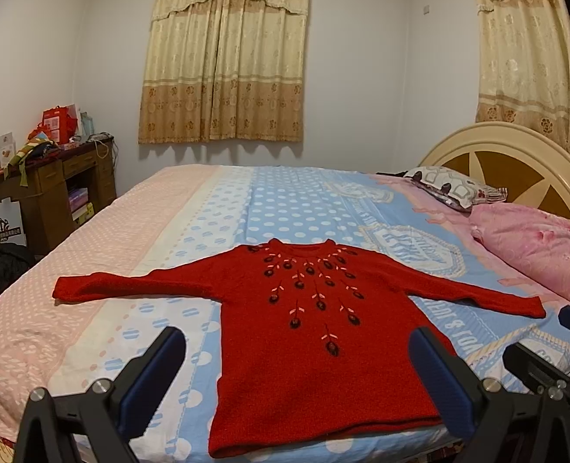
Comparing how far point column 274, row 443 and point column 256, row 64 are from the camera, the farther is point column 256, row 64.
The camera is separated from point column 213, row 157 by 2.4 metres.
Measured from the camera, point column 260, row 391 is 0.3 metres away.
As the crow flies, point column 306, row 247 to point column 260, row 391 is 0.4 metres.
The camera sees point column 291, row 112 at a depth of 2.2 metres.
